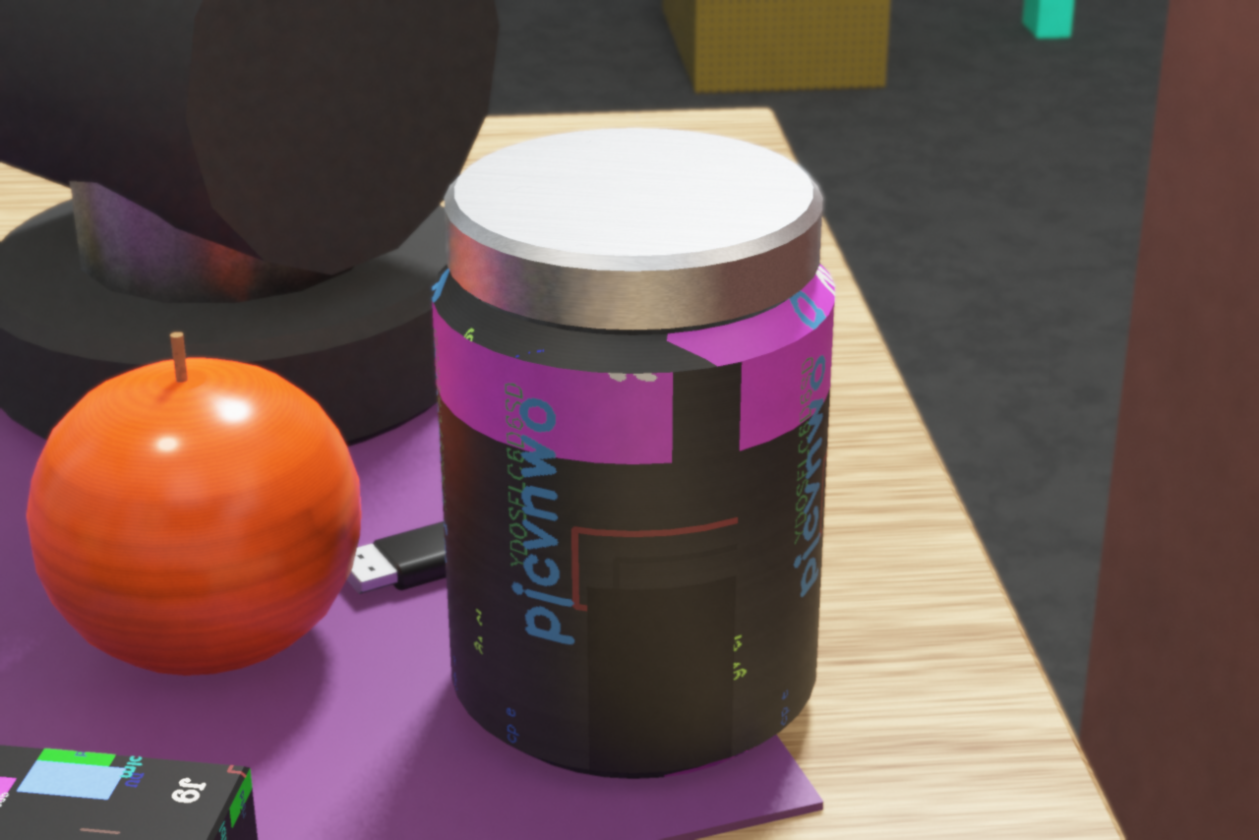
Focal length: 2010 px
is the jar at (633,446) further away than 300 millimeters from cam -> Yes
What's the camera's distance to the spot at pixel (680,637)? -> 374 millimeters
Which is further into the scene, the spot at pixel (607,23) or the spot at pixel (124,253)? -> The spot at pixel (607,23)
Which is more close to camera, the spot at pixel (176,529) or the spot at pixel (191,168)? -> The spot at pixel (176,529)
Please tell me the depth of the spot at pixel (0,761) as seen from the camera. -> 353 millimeters
